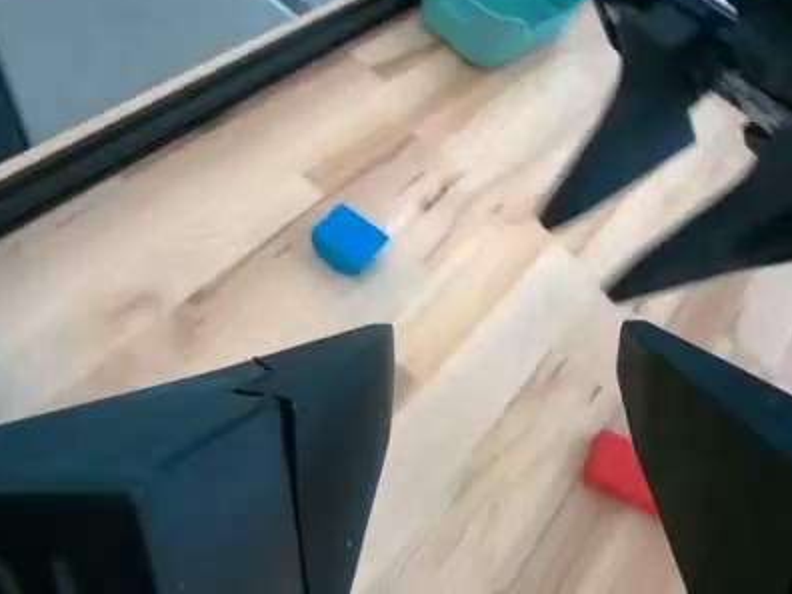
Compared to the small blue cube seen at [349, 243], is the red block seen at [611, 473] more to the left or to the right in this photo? right
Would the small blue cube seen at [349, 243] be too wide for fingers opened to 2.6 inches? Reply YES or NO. NO
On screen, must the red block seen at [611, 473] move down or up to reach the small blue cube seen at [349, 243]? up
